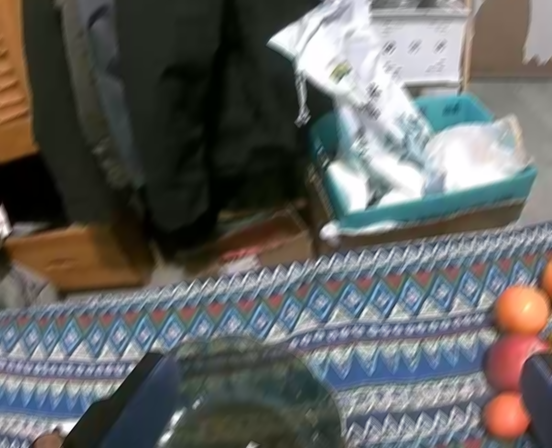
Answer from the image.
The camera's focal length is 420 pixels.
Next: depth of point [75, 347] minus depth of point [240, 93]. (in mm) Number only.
-208
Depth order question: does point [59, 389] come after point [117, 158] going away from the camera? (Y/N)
N.
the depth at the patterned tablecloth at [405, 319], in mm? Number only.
437
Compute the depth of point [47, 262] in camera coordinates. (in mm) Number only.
926
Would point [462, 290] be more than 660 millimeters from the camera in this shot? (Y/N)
N.
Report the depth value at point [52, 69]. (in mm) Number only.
556
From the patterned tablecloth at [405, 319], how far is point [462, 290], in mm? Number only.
84
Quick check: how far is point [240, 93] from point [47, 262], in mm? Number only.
641
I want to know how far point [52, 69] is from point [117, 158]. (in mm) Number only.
186
